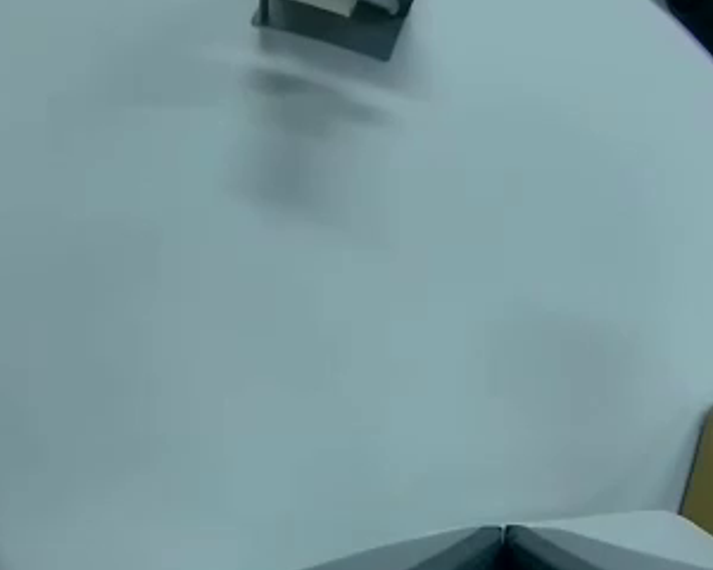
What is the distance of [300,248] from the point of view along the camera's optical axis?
16.65 inches

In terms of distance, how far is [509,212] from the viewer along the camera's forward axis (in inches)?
17.17

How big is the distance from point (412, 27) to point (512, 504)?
677 mm

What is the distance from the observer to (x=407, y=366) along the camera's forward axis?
16.53 inches

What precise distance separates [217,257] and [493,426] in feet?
1.273

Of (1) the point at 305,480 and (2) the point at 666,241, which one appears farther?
(2) the point at 666,241

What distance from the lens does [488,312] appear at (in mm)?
428

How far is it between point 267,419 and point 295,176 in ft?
0.885

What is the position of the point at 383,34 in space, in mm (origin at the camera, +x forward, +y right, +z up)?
(438, 13, 318)

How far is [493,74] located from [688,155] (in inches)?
15.66

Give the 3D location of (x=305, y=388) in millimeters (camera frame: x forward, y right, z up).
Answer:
(414, -61, -114)

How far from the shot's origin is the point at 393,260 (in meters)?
0.426

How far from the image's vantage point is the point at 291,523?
15.80 inches

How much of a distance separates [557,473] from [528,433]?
9.5 centimetres

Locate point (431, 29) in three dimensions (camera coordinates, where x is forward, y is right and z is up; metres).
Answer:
(0.446, 0.073, 0.344)

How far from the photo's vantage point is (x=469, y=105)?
17.39 inches

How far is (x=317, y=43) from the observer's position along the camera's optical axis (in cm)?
43.8

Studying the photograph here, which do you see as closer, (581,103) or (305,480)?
(305,480)

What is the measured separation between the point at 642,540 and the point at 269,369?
491 millimetres

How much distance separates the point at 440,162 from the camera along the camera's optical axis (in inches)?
17.15
